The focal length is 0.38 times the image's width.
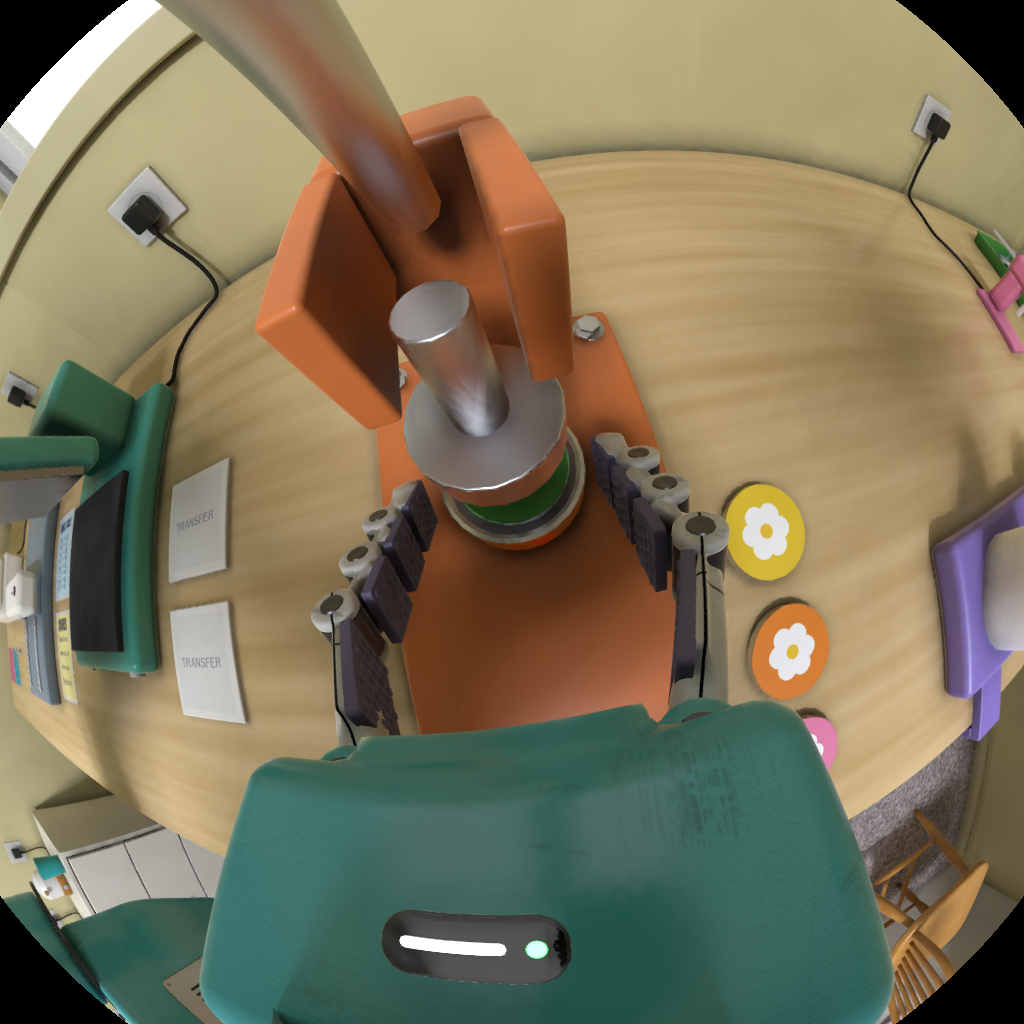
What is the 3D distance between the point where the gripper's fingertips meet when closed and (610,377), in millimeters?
109

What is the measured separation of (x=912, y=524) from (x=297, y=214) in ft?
1.18

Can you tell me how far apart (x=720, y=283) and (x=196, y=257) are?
0.58 meters

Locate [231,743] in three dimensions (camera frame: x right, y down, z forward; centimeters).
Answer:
(-22.2, 18.4, 21.0)

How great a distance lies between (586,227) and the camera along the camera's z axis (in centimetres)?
26.3

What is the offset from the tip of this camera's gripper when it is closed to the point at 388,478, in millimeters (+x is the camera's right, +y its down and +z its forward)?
(-71, -14, 66)

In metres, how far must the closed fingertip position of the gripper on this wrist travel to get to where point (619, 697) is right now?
0.11

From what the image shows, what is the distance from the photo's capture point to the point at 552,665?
178mm

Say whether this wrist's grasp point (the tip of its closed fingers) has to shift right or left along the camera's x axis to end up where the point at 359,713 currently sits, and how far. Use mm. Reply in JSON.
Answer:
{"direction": "left", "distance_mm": 31}

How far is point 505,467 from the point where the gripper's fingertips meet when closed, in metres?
0.03

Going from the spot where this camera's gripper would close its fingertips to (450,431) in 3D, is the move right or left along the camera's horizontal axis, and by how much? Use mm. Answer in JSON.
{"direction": "left", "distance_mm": 20}

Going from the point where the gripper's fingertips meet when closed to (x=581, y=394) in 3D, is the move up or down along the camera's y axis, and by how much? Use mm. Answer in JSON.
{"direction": "up", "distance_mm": 61}

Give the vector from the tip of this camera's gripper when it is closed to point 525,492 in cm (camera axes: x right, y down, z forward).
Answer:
(0.5, -0.1, -2.0)

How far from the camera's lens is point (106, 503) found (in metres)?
0.24

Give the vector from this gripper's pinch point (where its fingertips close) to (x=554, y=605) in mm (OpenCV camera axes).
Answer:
(21, 51, 35)

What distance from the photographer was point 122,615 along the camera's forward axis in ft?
0.71

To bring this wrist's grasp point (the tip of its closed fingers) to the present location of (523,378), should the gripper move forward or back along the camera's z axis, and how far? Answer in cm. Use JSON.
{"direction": "back", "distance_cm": 2.6}

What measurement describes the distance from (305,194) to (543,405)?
0.324 ft

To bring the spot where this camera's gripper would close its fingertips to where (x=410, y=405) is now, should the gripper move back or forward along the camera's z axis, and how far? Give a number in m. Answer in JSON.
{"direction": "back", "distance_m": 0.021}

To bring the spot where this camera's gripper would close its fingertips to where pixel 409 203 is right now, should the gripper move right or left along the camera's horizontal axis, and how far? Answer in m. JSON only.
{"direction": "left", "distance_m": 0.023}
